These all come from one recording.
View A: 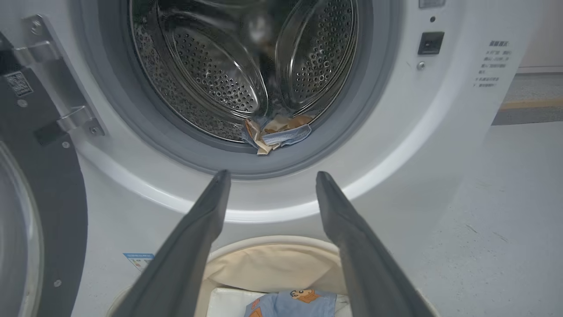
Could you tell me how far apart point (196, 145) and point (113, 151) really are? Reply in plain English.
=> They're about 10.8 centimeters apart.
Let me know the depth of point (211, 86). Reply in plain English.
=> 59.9 centimeters from the camera.
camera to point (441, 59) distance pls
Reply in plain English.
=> Approximately 22.5 centimeters.
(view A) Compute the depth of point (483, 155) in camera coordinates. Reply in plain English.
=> That's 81.4 centimeters.
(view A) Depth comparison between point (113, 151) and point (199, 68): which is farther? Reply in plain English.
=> Point (199, 68) is the farther one.
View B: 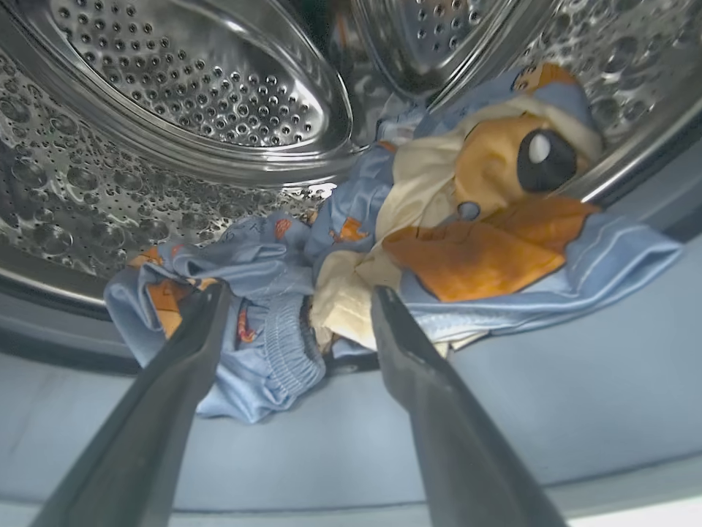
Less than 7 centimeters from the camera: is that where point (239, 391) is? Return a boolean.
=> False
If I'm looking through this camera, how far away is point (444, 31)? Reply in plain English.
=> 31.8 centimeters, roughly.
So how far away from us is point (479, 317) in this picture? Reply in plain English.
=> Close to 14.0 centimeters.
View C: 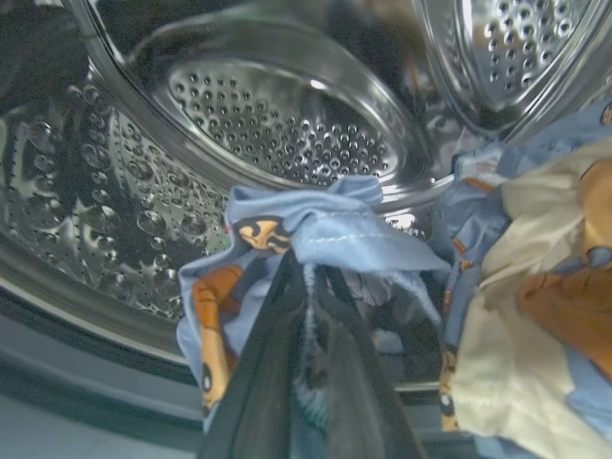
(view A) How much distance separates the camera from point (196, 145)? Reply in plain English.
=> About 32.6 centimeters from the camera.
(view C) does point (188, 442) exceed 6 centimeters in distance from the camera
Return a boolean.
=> True
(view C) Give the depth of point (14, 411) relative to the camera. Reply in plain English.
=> 10.8 centimeters or so.
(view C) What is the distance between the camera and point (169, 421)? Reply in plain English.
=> Its depth is about 13.7 centimeters.
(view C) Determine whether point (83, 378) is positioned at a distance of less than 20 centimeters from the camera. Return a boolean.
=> True
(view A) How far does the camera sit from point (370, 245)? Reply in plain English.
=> Around 6.6 centimeters.
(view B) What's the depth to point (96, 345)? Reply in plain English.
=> Maybe 14.7 centimeters.
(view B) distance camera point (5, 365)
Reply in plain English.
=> Point (5, 365) sits about 12.1 centimeters away.
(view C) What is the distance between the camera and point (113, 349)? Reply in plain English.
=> The depth is 14.4 centimeters.
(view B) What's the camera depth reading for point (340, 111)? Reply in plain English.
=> Its depth is about 37.4 centimeters.
